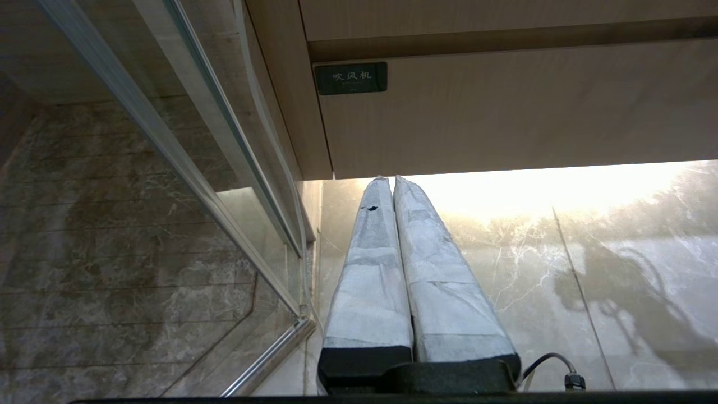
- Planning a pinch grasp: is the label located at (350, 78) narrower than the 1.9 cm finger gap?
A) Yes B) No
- B
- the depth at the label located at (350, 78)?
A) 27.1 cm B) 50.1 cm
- B
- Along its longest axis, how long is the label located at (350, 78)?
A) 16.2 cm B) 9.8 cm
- B
